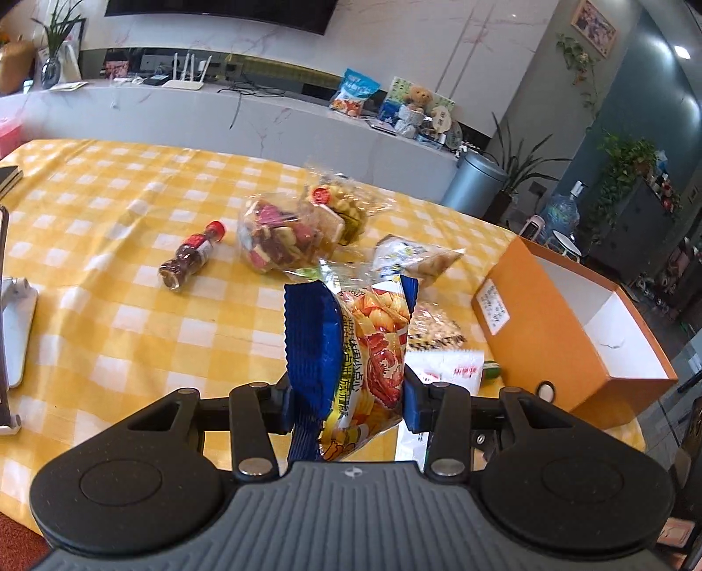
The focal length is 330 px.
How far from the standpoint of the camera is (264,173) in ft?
1.603

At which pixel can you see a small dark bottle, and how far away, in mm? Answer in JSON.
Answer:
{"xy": [192, 254], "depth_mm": 276}

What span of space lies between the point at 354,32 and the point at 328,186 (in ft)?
4.953

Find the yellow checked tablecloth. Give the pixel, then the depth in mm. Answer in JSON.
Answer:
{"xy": [109, 211], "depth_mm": 308}

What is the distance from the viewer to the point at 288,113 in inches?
51.70

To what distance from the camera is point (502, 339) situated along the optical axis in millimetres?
347

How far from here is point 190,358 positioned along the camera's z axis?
0.754ft

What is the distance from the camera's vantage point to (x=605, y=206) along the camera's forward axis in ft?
6.387

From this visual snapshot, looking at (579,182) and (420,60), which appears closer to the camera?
(420,60)

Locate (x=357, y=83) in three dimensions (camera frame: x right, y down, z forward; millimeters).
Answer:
(38, -1083, 1435)

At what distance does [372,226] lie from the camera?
0.473 meters

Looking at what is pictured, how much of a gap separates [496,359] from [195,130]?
5.029 ft

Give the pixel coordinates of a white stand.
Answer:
(16,320)

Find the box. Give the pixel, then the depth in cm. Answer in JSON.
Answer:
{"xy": [566, 325], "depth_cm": 26.1}

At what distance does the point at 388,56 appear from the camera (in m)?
1.367

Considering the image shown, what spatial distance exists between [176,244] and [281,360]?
6.90 inches

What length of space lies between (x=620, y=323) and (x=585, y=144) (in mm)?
2155

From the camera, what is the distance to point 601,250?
2121mm

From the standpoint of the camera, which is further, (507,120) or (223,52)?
(507,120)

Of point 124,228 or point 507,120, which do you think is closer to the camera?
point 124,228

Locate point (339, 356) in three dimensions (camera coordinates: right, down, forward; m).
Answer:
(-0.004, 0.021, 0.108)
